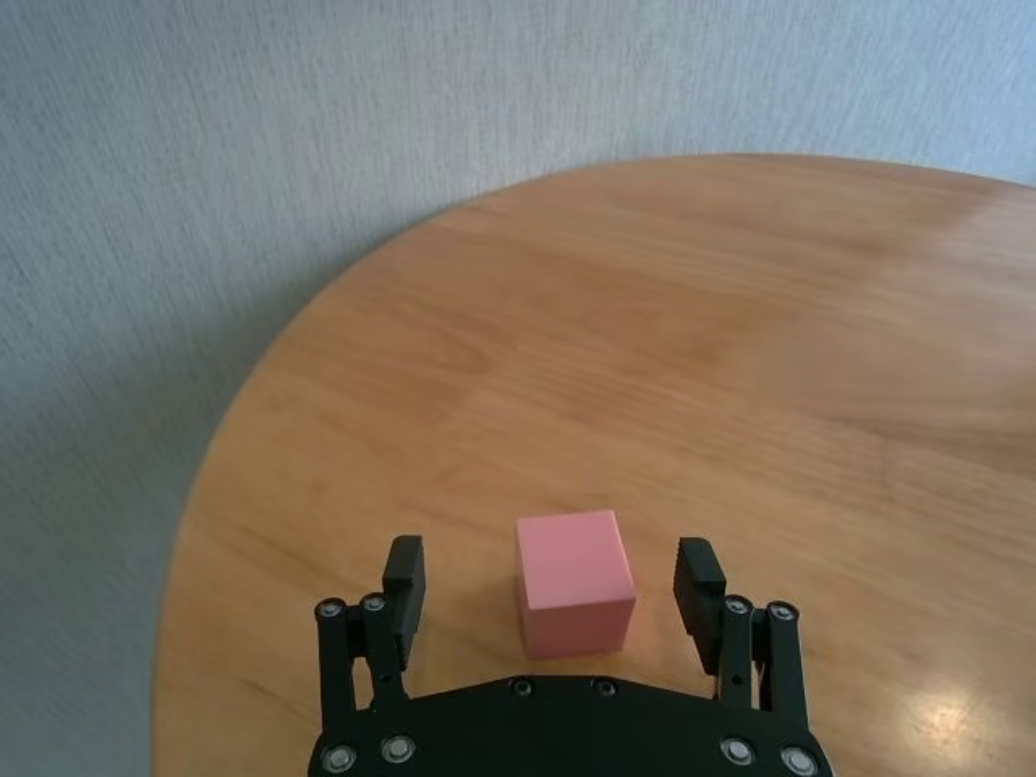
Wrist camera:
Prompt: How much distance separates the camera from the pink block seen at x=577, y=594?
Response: Roughly 17.3 cm from the viewpoint.

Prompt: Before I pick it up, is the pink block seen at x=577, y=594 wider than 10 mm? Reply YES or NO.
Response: YES

